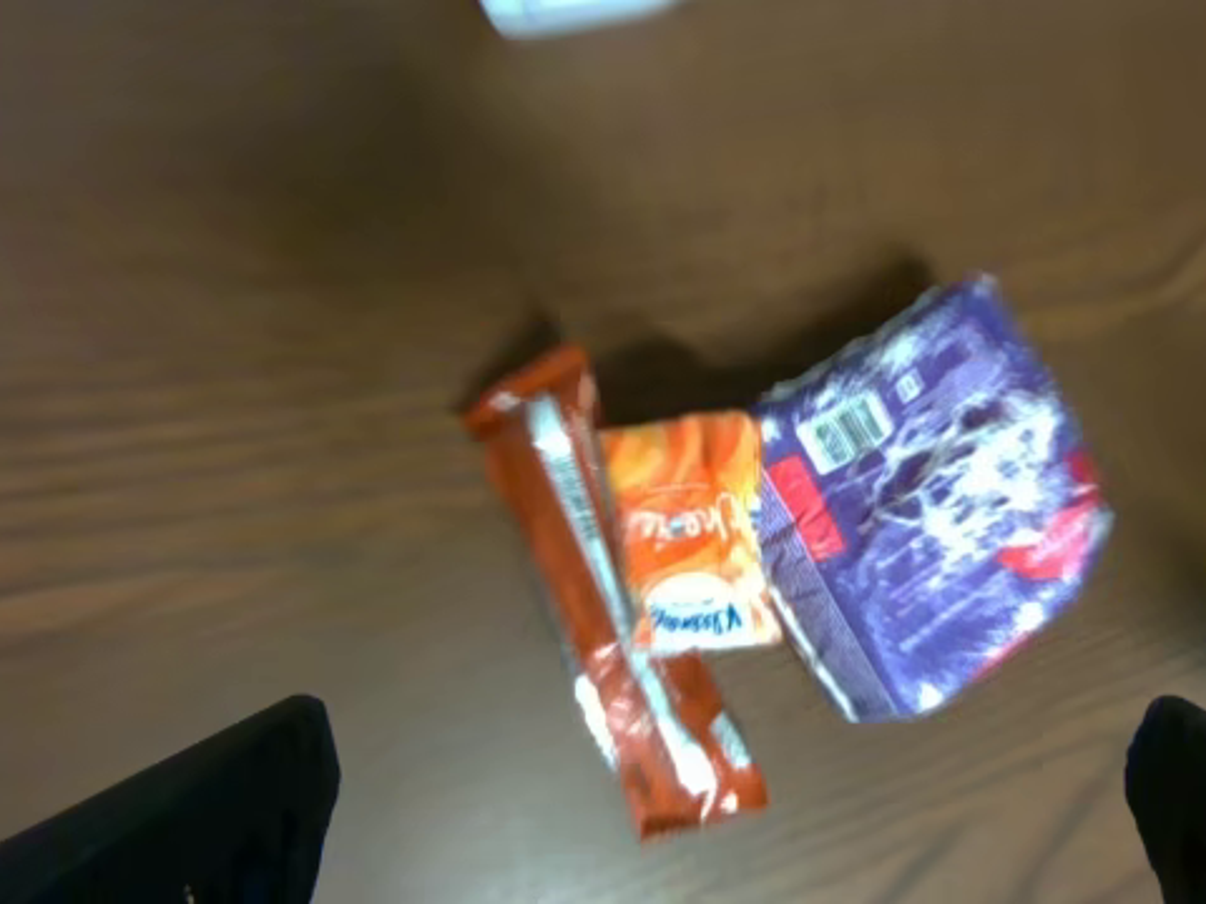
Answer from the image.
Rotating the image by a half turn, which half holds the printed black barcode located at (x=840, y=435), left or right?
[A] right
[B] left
[B]
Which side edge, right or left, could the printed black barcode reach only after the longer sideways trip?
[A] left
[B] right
[A]
